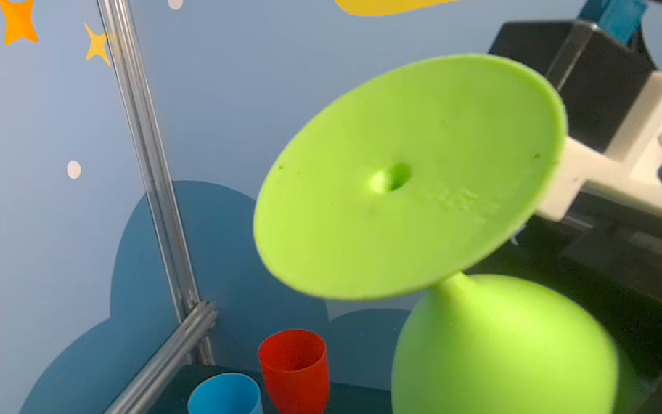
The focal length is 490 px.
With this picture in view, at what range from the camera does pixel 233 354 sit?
90.6 centimetres

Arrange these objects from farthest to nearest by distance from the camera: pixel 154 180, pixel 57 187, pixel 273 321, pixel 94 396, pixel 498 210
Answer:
pixel 273 321 → pixel 154 180 → pixel 94 396 → pixel 57 187 → pixel 498 210

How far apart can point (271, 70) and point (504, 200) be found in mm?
632

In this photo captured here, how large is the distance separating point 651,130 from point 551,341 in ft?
0.204

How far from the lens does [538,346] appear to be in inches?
6.67

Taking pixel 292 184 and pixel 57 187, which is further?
pixel 57 187

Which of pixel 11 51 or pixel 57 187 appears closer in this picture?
pixel 11 51

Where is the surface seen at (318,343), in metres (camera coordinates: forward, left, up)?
(0.619, 0.023, -0.158)

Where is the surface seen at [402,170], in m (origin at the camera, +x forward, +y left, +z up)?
(0.131, -0.016, 0.008)

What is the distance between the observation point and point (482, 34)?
2.094ft

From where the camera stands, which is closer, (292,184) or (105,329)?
(292,184)

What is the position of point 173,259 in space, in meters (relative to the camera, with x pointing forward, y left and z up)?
(0.834, 0.284, -0.091)

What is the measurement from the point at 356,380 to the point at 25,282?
54.9 centimetres

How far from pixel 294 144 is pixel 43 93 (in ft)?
1.871

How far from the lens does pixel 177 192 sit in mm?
810

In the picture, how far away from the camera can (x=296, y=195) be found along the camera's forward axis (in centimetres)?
13.8

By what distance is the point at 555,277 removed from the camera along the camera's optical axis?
21.7 centimetres

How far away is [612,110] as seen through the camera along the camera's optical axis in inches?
5.81

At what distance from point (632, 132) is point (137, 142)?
732 mm

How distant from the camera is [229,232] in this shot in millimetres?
815

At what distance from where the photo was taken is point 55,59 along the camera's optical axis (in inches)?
23.27

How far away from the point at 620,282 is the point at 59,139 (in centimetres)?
62.2

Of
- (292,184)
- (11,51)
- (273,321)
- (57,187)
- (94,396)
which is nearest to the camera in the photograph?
(292,184)
